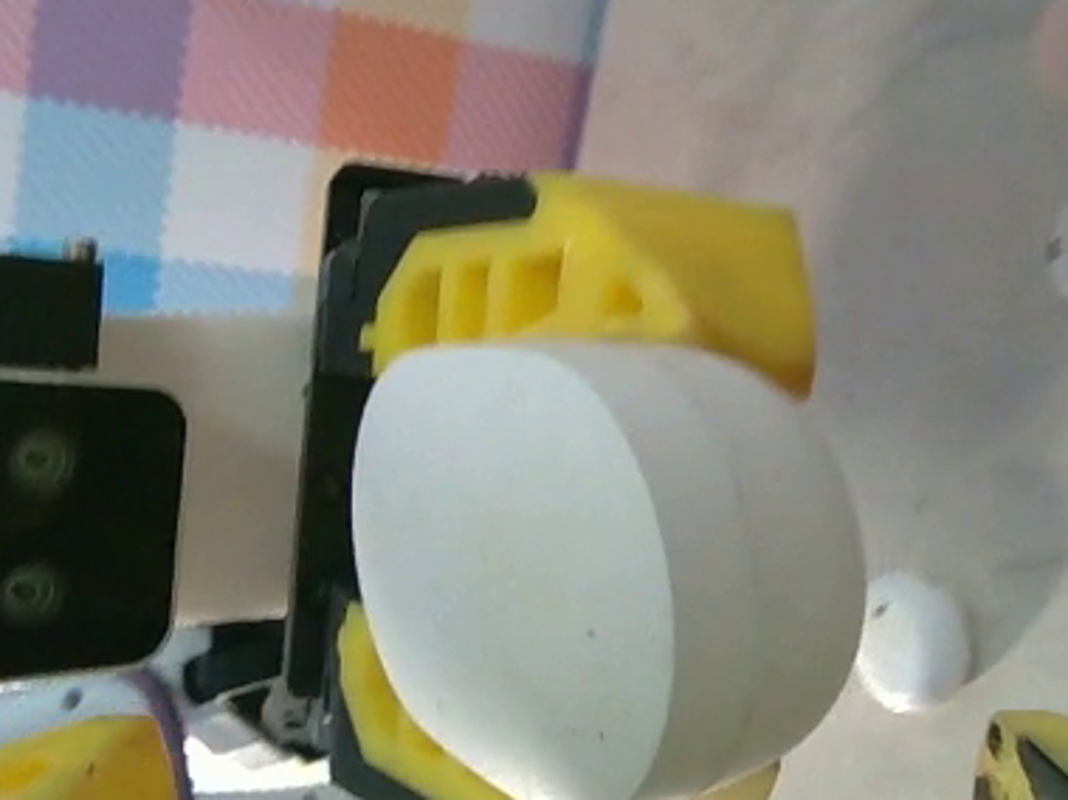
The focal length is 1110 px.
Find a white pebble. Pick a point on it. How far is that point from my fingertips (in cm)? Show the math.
Where the fingertips would meet: at (570, 770), depth ≈ 9.3 cm
White pebble: at (914, 660), depth ≈ 38.5 cm
Forward = object depth − fingertip depth = 38.5 − 9.3 = 29.2 cm
Right of the fingertips ≈ 12.4 cm
Down from the fingertips ≈ 7.2 cm
Straight-line distance = √(forward² + right² + down²) = √(29.2² + 12.4² + 7.2²) = 32.5 cm
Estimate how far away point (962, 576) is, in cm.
39.5
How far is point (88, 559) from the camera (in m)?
0.15
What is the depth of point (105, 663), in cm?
15.5
